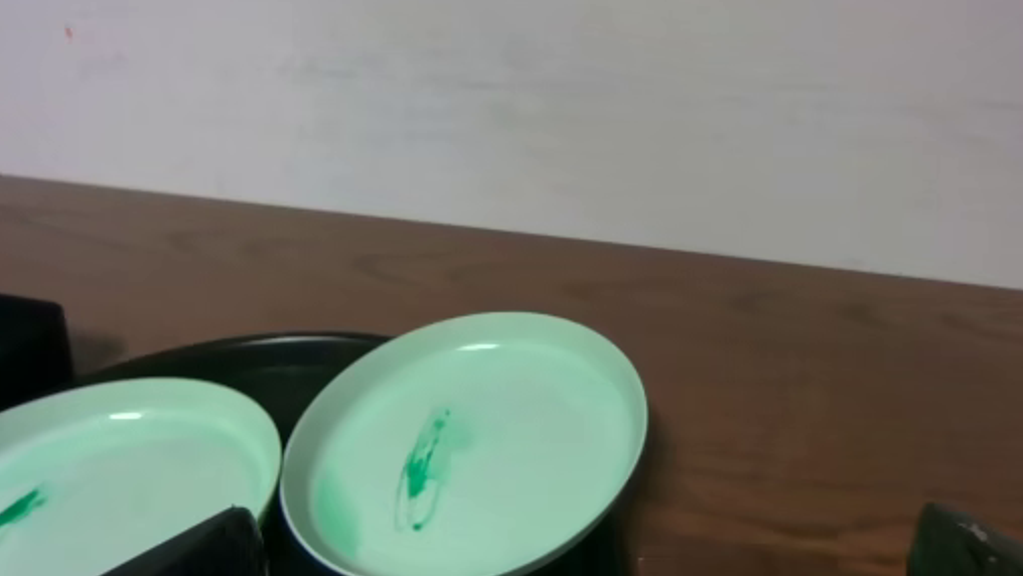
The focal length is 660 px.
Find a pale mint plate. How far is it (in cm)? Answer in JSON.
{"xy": [466, 444], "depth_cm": 35.2}
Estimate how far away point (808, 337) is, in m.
0.48
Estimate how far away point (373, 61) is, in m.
0.58
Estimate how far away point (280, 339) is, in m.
0.43
